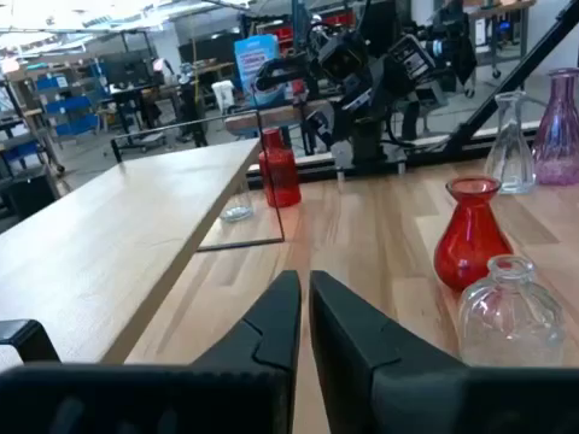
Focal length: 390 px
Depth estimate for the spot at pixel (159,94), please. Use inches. The spot at pixel (159,94) sits about 171.4 in away.
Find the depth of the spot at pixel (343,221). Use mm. Looks like 565 mm.
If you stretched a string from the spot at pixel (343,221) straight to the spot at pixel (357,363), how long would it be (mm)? approx 505 mm
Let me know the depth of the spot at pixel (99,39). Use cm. 408.4 cm or so.
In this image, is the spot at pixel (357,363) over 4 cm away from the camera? yes
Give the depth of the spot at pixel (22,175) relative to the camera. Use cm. The depth is 321.1 cm.
